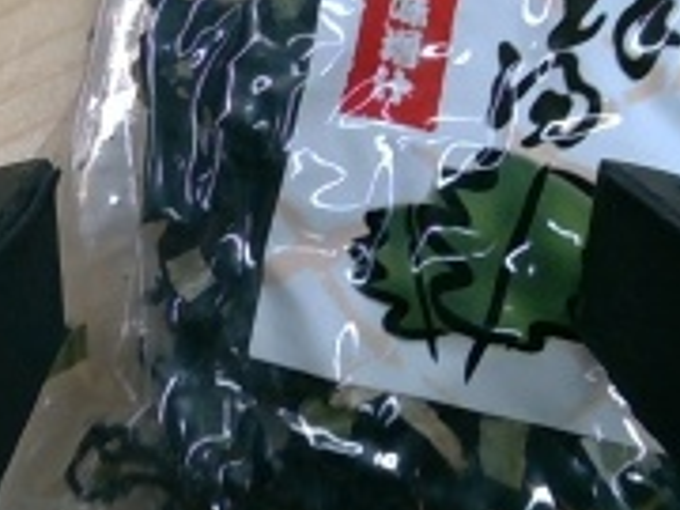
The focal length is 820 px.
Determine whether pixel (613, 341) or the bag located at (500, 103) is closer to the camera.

I'd say pixel (613, 341).

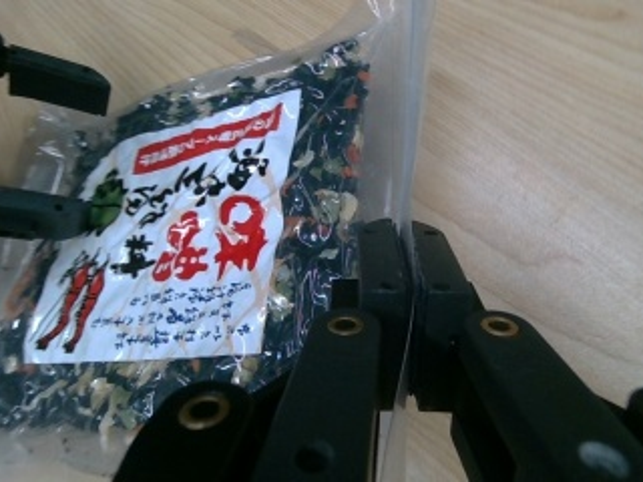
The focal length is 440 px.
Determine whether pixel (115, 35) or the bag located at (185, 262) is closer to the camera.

I'd say the bag located at (185, 262).

